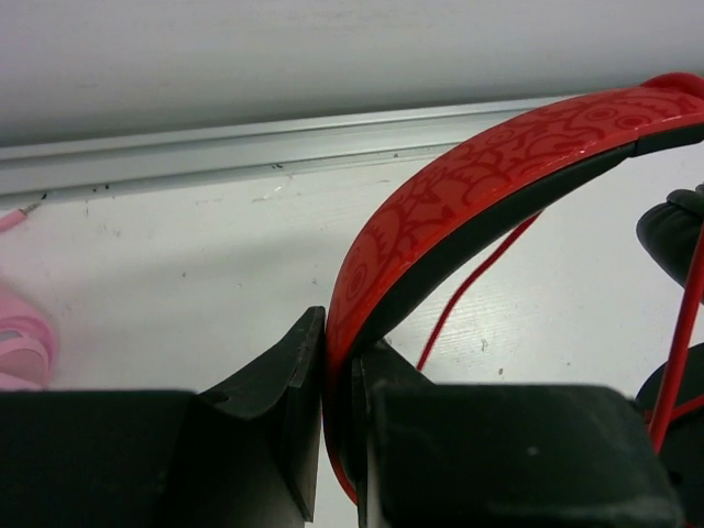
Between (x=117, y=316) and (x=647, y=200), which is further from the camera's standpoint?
(x=647, y=200)

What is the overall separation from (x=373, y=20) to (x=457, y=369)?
29.0cm

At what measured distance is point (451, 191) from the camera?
81mm

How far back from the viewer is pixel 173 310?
33.8 centimetres

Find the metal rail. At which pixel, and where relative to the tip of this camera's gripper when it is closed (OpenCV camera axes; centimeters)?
[276,136], offset (-6.4, -13.9, 24.7)

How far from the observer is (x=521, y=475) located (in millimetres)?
29

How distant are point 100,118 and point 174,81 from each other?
0.259 feet

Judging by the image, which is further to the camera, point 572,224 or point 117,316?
point 572,224

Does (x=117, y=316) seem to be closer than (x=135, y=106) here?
Yes

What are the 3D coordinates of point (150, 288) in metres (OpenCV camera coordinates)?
(-0.160, 0.016, 0.338)

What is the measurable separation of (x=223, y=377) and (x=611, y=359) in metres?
0.354

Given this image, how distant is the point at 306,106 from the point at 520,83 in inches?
8.91

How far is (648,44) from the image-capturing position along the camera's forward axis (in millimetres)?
417

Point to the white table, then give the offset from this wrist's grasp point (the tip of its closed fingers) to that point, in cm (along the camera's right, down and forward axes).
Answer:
(166,276), offset (-14.3, -1.0, 19.2)

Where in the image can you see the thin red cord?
(470, 278)

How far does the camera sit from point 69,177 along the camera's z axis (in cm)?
35.7

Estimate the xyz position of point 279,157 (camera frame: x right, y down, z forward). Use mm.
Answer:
(-65, -101, 388)

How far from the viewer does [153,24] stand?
0.934ft

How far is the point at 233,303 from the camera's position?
0.348 meters

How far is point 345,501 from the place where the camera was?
0.340 metres
